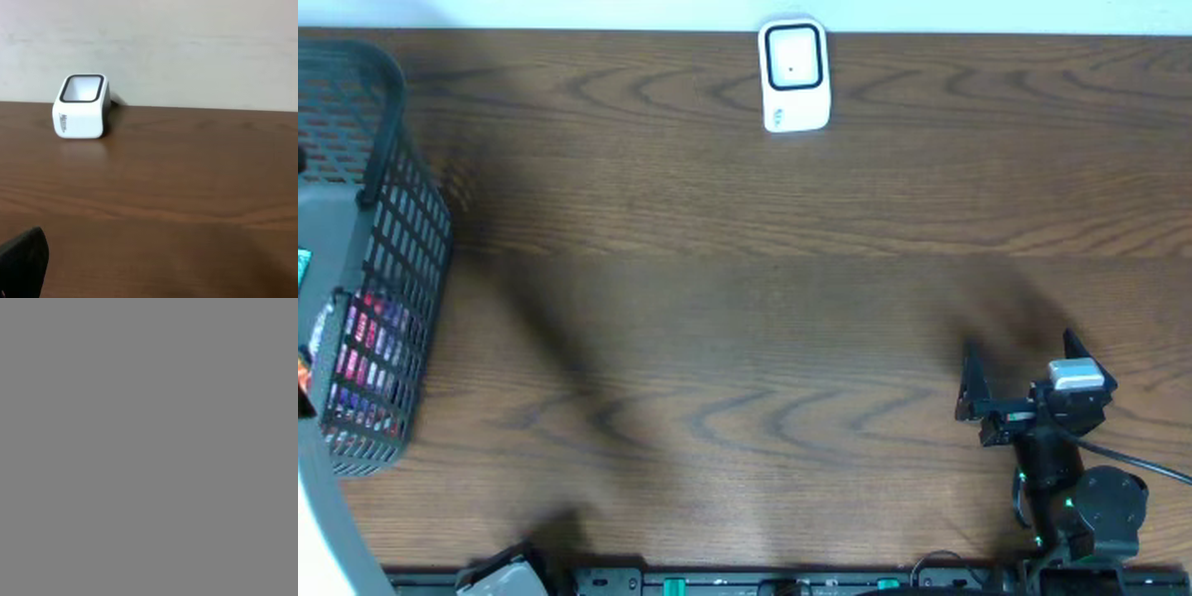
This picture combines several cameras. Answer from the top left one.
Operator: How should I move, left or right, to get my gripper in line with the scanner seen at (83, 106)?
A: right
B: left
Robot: B: left
